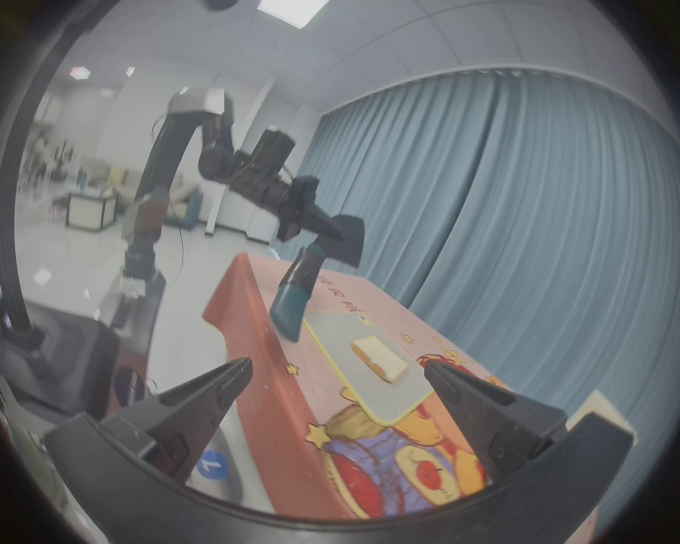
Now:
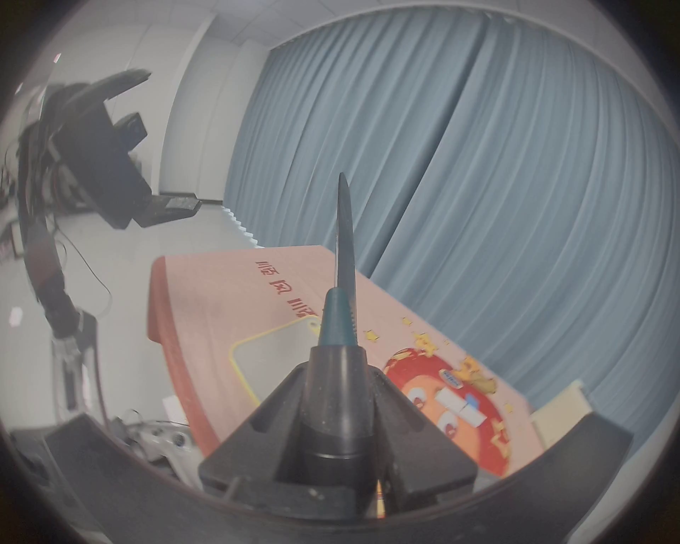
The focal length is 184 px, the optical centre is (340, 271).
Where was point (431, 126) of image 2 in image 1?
[459, 185]
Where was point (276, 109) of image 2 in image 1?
[328, 168]
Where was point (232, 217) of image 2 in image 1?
[277, 257]
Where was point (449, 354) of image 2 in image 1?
[476, 369]
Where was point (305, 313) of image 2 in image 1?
[356, 310]
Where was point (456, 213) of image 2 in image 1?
[482, 259]
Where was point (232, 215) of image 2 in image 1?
[277, 255]
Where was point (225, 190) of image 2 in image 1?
[273, 234]
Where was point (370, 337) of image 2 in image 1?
[407, 339]
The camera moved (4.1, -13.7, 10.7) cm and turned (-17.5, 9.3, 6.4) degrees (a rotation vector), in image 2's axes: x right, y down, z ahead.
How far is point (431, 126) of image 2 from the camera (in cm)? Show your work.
Match in image 1: (459, 185)
Lens distortion: too large to triangulate
Estimated depth: about 80.3 cm
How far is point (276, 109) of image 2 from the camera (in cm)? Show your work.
Match in image 1: (328, 168)
Lens distortion: too large to triangulate
Estimated depth: about 161.0 cm
